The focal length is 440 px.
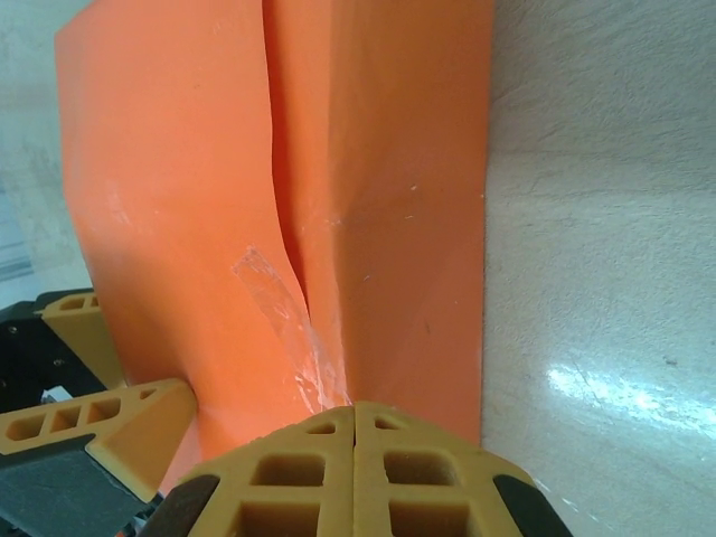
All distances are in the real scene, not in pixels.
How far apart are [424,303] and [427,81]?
55 millimetres

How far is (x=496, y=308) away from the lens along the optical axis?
148 mm

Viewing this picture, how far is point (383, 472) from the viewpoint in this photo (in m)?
0.065

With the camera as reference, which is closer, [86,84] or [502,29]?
[502,29]

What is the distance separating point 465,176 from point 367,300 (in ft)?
0.159

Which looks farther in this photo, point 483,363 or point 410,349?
point 483,363

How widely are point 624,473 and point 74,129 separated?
220 millimetres

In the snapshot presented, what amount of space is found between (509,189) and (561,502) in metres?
0.112

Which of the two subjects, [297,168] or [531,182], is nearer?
[297,168]

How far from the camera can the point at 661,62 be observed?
0.100 metres

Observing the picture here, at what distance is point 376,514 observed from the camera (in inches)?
2.19

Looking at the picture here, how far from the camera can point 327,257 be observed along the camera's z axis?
0.092m

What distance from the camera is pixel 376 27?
0.083 meters

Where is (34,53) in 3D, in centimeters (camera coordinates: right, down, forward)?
(-25.7, -17.0, 35.0)

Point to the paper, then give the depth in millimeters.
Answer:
(380,168), 93 millimeters

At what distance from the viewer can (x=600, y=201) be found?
0.117m

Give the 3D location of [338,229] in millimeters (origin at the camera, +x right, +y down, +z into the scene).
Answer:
(-3, -7, 90)

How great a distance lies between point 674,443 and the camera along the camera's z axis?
124 mm
